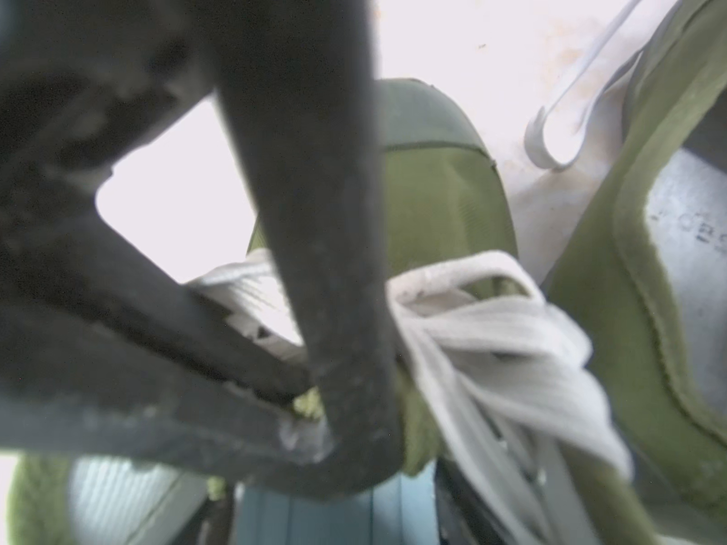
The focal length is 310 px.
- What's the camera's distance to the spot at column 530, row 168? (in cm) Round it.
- That's 16 cm.
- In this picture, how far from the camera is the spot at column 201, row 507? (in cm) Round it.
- Around 6 cm.
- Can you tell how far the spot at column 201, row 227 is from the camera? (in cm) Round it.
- The depth is 15 cm.
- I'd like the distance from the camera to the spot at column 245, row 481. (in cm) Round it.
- That's 4 cm.
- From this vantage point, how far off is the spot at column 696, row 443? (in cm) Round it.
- That's 7 cm.
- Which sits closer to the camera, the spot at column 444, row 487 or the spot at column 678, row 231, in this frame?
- the spot at column 444, row 487
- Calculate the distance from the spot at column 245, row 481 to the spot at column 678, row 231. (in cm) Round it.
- Approximately 17 cm.
